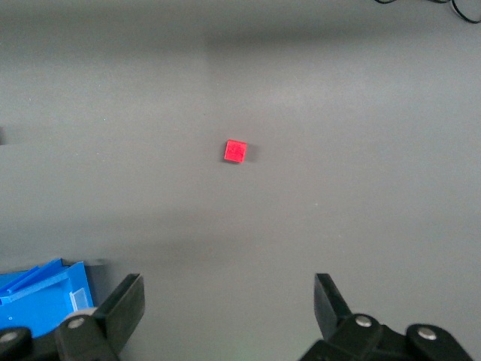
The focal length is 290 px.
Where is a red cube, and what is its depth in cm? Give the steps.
Pixel: (236, 148)
Endpoints: (225, 149), (245, 153)
Size in the image = √((245 − 225)² + (153 − 149)²) = 20 px
Physical size ≈ 3.9 cm
Depth = focal length × physical size / size in the image = 290 × 3.9 / 20 = 56.5 cm
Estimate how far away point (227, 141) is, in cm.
57.4
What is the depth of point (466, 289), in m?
0.628
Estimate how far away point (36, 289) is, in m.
0.513
